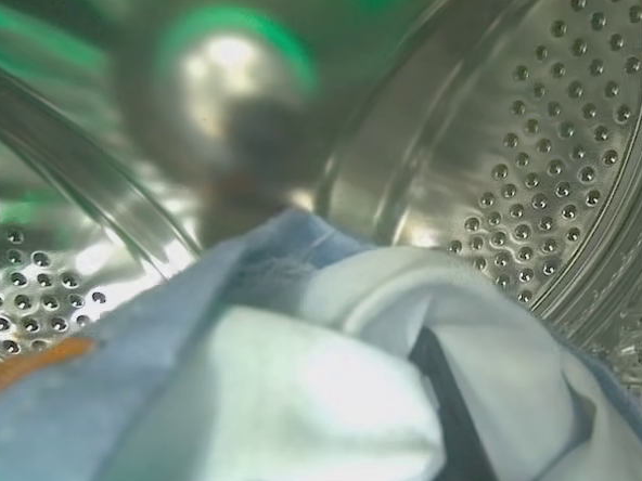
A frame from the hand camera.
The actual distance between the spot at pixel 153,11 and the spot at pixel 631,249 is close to 8 in.
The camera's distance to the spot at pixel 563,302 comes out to 9 in.
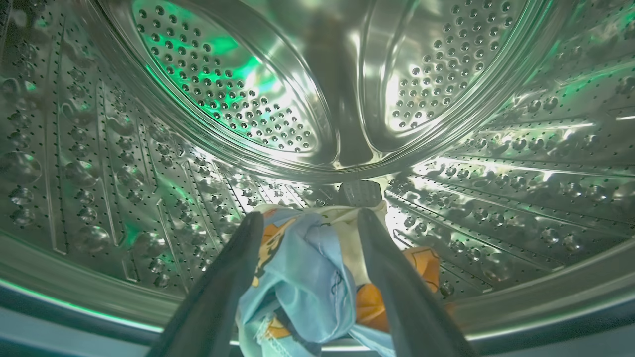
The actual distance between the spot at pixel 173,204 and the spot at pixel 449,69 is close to 12 in.
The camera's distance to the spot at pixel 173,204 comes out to 9 in.
